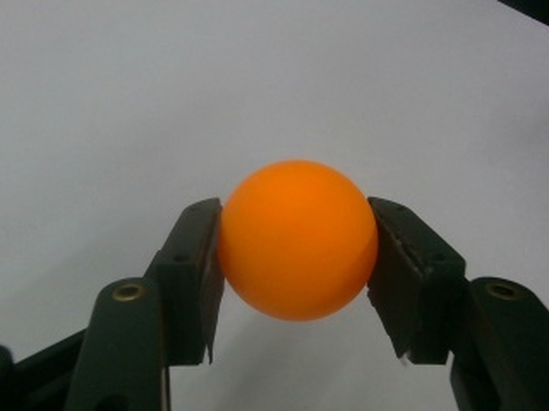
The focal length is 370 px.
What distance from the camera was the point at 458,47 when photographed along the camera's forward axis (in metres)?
0.315

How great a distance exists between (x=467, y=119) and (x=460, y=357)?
23.5 centimetres

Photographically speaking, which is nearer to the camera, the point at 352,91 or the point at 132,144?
the point at 132,144

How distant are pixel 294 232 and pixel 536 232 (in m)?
0.208

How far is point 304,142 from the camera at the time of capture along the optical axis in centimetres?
22.4

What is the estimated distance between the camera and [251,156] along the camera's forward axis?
0.210 meters

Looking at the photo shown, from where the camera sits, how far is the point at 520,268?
20.1 centimetres

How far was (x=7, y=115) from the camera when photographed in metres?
0.195

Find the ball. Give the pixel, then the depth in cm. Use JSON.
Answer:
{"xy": [297, 237], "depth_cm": 6.9}

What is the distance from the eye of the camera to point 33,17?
0.794 feet

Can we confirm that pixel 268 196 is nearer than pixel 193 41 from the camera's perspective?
Yes

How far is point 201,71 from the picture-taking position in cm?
24.3

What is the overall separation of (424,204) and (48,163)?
0.665ft

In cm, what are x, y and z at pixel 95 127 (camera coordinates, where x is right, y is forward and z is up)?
(-10.0, 20.2, 4.3)

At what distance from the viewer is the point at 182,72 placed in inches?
9.42

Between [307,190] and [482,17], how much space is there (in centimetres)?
37.7

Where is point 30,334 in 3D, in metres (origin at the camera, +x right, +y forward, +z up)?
(-0.096, 0.140, -0.051)

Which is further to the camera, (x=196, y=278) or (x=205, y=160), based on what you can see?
(x=205, y=160)
